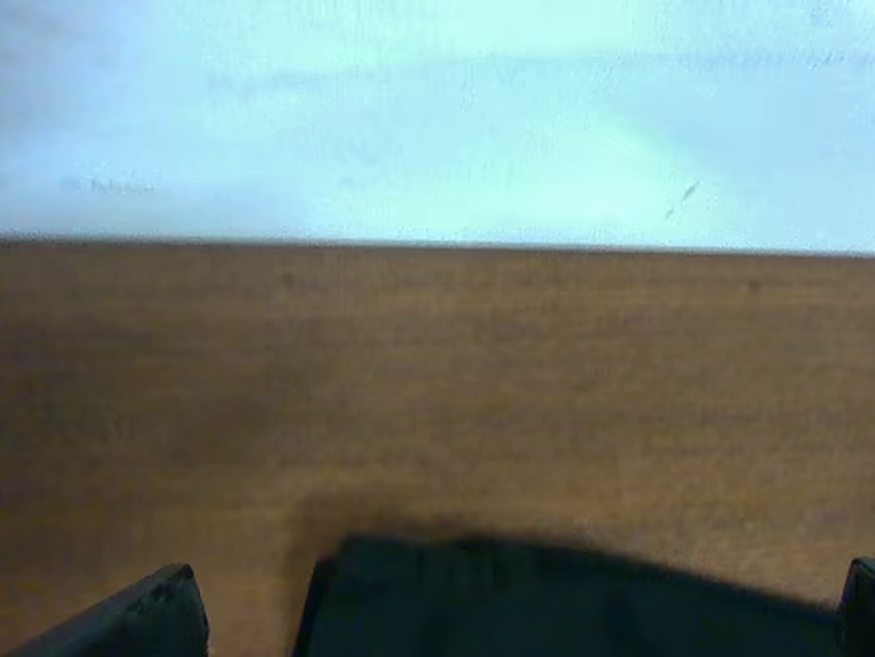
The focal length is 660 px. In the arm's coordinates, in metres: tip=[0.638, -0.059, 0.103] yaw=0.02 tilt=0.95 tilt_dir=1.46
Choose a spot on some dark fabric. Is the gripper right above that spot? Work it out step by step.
Dark fabric: pixel (477, 633)
Spot straight below the gripper: (453, 649)
Gap right in the picture ≈ 0.006 m
Gap up in the picture ≈ 0.004 m
Picture right, in the arm's axes = (cos(yaw), sin(yaw)) = (cos(0.02), sin(0.02)) = (1.000, 0.020)
Picture up, in the arm's axes = (-sin(yaw), cos(yaw)) = (-0.020, 1.000)
Move = gap right × picture right + gap up × picture up = 0.006 × (1.000, 0.020) + 0.004 × (-0.020, 1.000) = (0.006, 0.004) m
New position = tip + move = (0.638, -0.059) + (0.006, 0.004) = (0.644, -0.055) m
Length of the move = √(0.006² + 0.004²) = 0.007 m
Lined up (within 0.02 m)? 0.007 < 0.02, so yes
